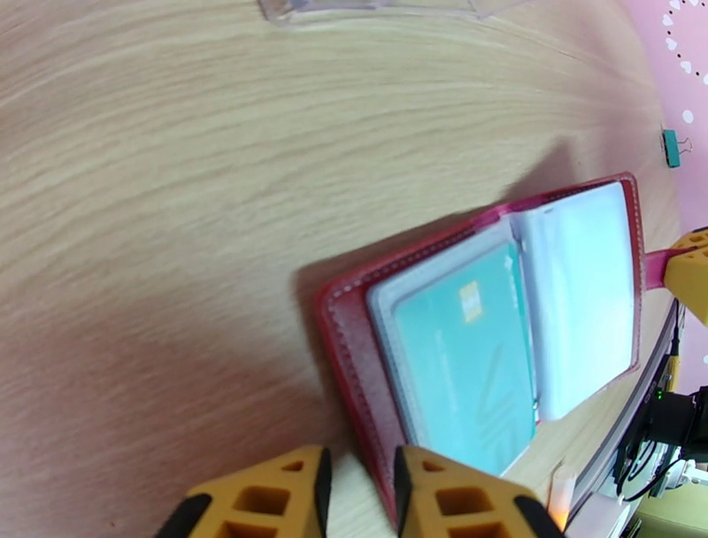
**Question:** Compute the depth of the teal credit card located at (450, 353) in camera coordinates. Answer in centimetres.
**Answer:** 10.1 cm

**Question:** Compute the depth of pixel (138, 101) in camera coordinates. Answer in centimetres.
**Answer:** 6.4 cm

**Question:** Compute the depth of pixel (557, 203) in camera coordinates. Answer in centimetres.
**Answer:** 11.8 cm

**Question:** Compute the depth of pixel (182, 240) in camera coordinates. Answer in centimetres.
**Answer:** 7.4 cm

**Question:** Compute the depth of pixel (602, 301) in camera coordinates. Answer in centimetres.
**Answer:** 13.1 cm

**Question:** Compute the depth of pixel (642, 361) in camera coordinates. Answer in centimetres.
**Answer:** 27.6 cm

